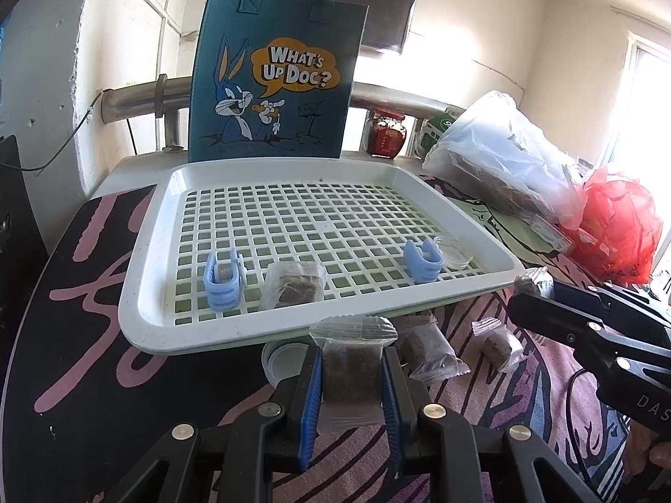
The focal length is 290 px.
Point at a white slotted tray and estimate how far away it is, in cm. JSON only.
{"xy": [345, 214], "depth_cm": 29.3}
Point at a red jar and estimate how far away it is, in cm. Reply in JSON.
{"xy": [384, 133], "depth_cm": 52.1}
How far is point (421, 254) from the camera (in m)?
0.221
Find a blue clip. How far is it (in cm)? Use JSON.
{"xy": [423, 267], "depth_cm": 21.6}
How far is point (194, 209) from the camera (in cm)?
25.0
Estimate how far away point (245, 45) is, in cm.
29.7
